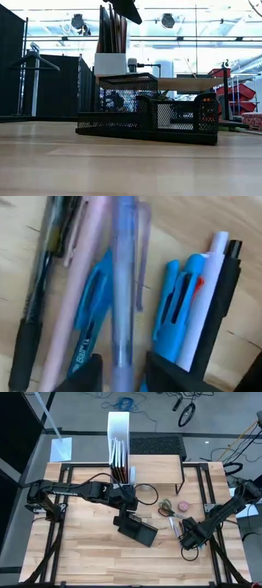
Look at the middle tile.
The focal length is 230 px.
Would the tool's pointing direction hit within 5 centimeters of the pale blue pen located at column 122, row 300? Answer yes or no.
Yes.

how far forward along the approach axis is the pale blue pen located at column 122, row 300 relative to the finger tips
Approx. 0.008 meters.

